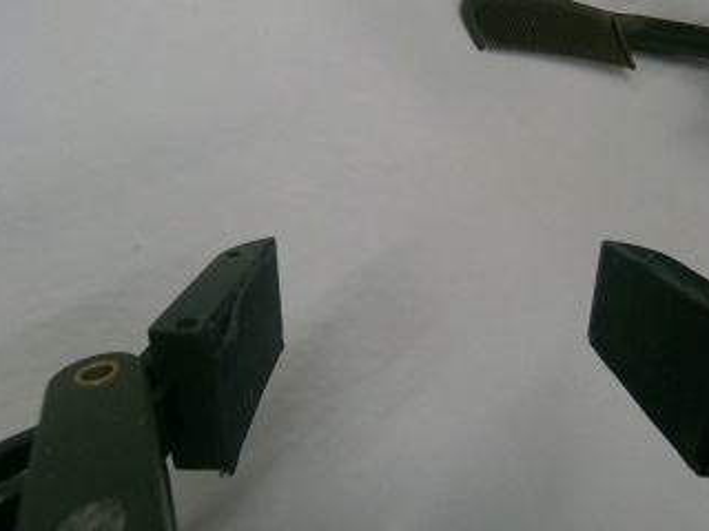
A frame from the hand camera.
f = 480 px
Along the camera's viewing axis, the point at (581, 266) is 7.3 inches out.
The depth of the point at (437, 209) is 7.1 inches.
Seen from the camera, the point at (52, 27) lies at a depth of 6.7 inches.
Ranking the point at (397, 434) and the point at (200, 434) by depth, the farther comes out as the point at (397, 434).
